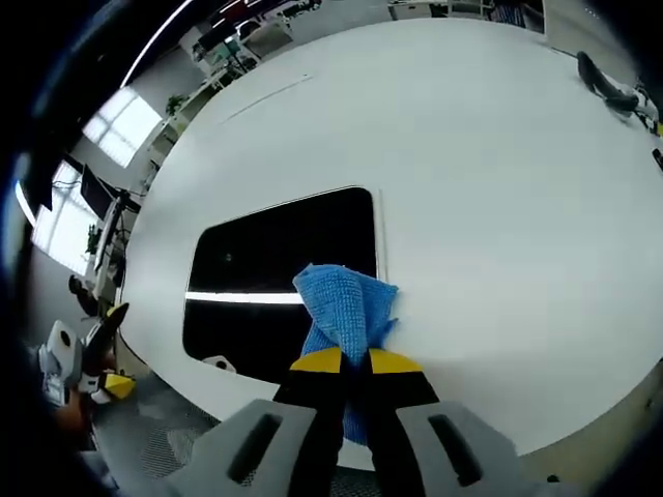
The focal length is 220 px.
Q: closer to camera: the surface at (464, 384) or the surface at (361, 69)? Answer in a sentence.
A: The surface at (464, 384) sits closer.
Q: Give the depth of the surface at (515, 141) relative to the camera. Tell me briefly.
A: Looks like 14.8 centimeters.
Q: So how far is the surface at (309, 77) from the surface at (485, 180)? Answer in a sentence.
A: My estimate is 43.1 centimeters.
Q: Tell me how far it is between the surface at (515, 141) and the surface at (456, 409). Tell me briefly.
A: About 23.6 centimeters, straight-line.
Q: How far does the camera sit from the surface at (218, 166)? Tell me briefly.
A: About 31.7 centimeters from the camera.
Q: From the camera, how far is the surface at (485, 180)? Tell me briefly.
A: Looks like 14.6 centimeters.
